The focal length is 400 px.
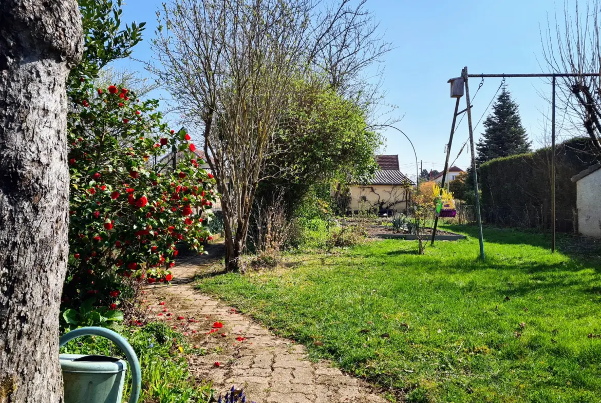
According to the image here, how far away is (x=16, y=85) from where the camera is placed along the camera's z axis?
1.64 m

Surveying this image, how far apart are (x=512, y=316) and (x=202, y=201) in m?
3.77

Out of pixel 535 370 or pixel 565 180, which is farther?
pixel 565 180

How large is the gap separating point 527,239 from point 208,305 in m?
10.7

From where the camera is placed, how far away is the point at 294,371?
11.1ft

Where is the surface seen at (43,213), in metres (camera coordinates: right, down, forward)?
(-1.08, 0.05, 1.67)

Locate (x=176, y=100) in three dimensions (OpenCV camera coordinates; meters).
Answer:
(-2.54, -2.07, 8.14)

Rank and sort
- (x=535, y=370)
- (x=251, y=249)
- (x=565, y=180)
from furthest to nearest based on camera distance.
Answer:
(x=565, y=180) → (x=251, y=249) → (x=535, y=370)

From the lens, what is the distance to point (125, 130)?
4137 millimetres

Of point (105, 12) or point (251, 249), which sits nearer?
point (105, 12)

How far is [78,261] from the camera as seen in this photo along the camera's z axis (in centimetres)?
400

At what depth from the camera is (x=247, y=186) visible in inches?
309

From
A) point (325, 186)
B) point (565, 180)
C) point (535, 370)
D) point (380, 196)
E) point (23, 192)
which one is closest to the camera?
point (23, 192)

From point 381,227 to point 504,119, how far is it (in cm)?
2213

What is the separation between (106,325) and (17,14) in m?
2.57

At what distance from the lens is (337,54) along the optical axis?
15.6 metres

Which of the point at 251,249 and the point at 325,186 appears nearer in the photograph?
the point at 251,249

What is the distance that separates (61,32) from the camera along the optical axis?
1.76 meters

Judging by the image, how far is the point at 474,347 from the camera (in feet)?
12.2

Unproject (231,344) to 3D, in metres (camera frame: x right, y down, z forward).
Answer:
(-0.70, 1.45, 3.99)

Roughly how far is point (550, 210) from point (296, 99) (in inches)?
414

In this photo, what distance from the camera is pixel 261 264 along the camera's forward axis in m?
8.02

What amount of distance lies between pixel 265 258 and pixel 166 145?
14.1ft
